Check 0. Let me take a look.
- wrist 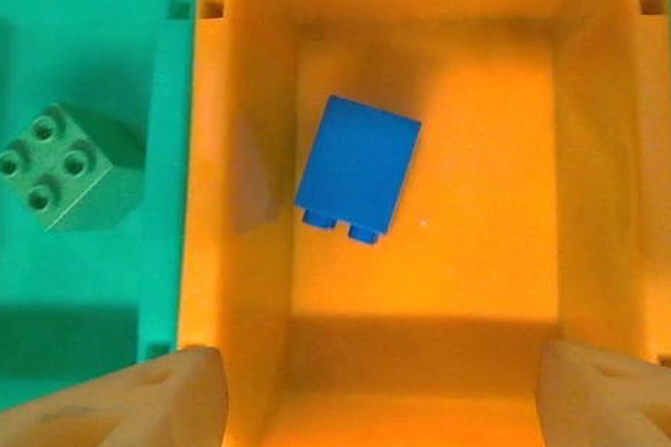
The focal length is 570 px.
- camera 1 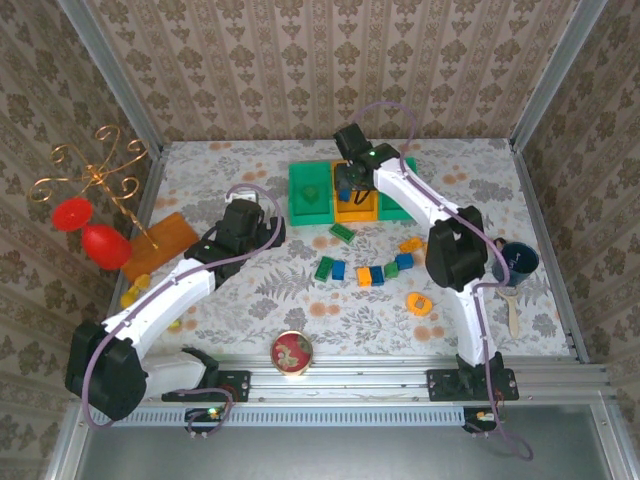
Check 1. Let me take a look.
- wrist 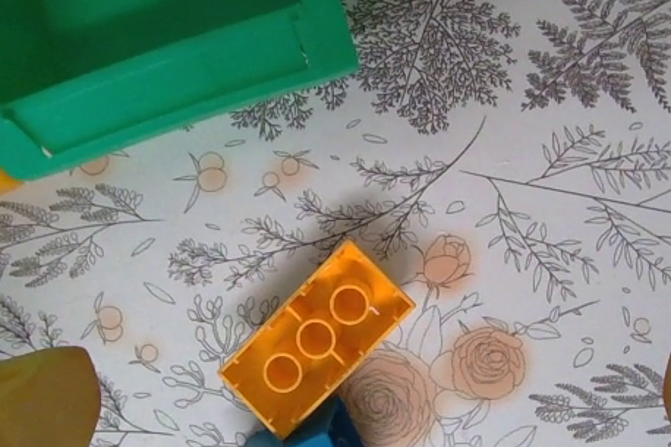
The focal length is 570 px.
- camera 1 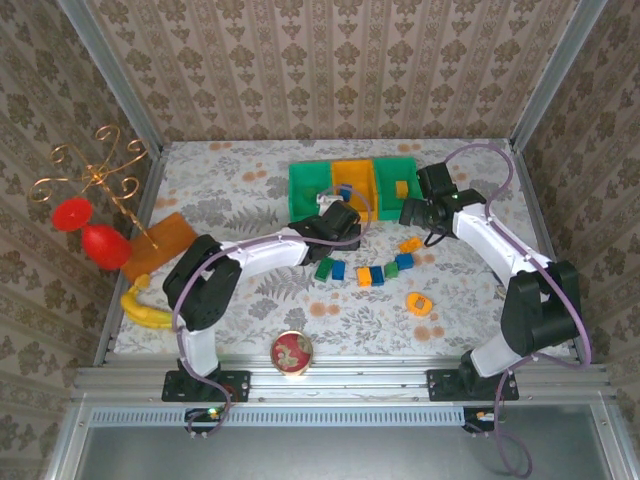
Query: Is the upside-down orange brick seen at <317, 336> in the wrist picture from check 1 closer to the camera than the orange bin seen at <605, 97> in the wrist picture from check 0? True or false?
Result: false
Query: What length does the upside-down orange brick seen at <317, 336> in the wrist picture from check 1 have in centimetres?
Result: 6.3 centimeters
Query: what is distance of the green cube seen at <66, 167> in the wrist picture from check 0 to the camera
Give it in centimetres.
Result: 18.6 centimeters
